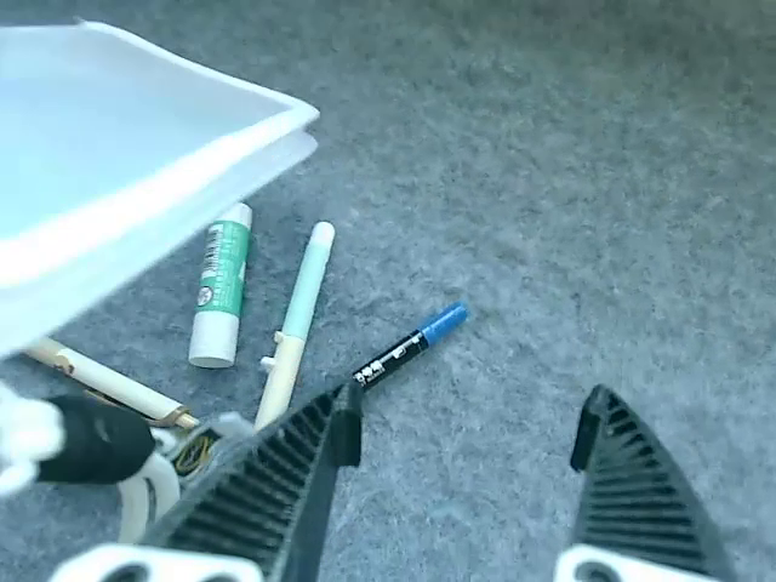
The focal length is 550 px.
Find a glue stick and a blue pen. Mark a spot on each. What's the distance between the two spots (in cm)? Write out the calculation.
Glue stick: at (222, 279), depth ~ 25.4 cm
Blue pen: at (381, 366), depth ~ 23.9 cm
Difference in the image plane ~ 8.4 cm
Depth difference = 25.4 - 23.9 = 1.5 cm
Straight-line distance = sqrt(difference in the image plane**2 + depth difference**2) = sqrt(8.4**2 + 1.5**2) = 8.5 cm
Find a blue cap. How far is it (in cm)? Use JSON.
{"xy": [451, 318], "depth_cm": 25.4}
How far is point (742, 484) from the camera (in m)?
0.230
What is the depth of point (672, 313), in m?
0.262
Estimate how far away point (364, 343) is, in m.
0.258
